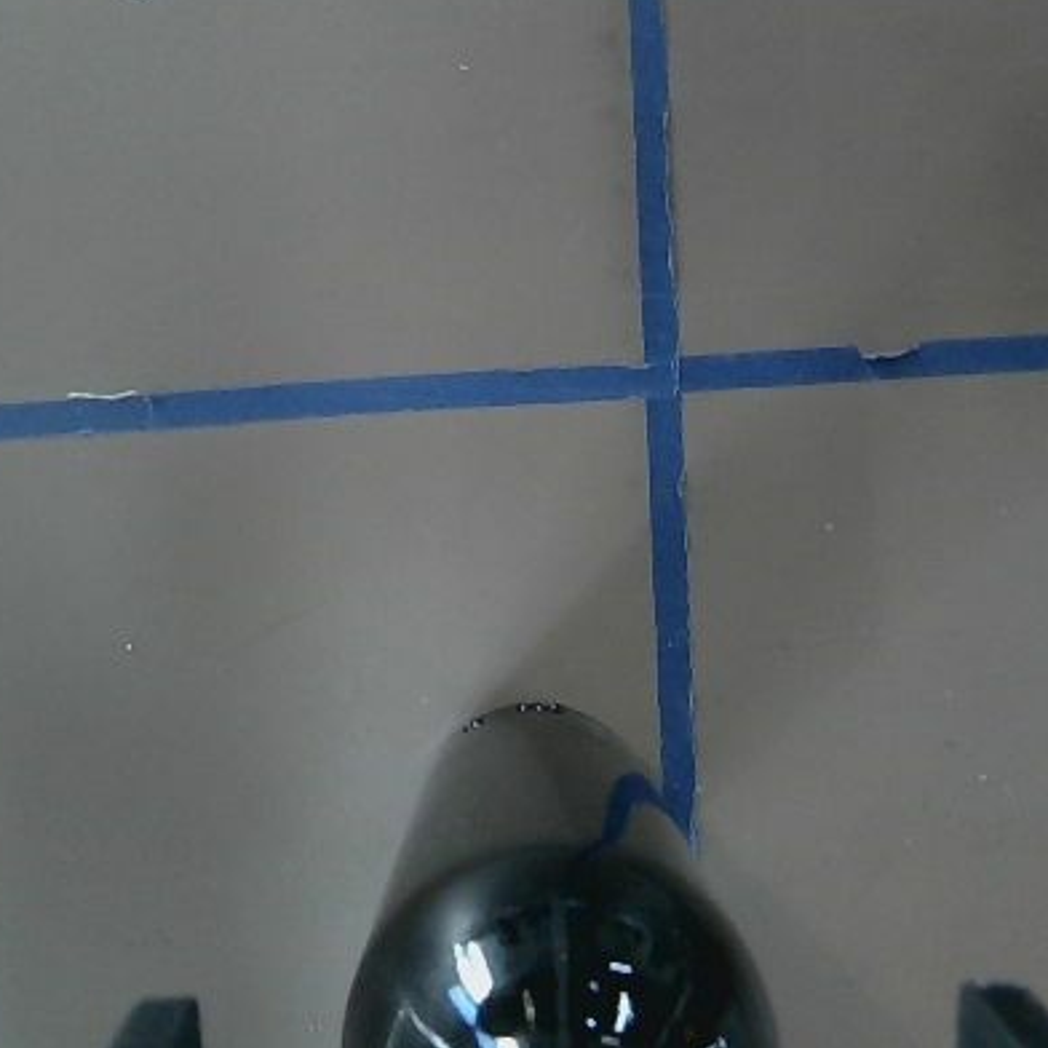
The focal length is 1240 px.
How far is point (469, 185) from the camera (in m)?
0.338
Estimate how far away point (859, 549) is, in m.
0.344
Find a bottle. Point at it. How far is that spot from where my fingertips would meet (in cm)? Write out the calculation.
Where the fingertips would meet: pixel (572, 1018), depth ≈ 16.0 cm
Bottle: pixel (560, 1030), depth ≈ 18.1 cm
Forward = object depth − fingertip depth = 18.1 − 16.0 = 2.1 cm
Right of the fingertips ≈ 0.0 cm
Down from the fingertips ≈ 1.0 cm
Total distance = √(forward² + right² + down²) = √(2.1² + 0.0² + 1.0²) = 2.3 cm
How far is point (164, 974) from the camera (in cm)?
35.7
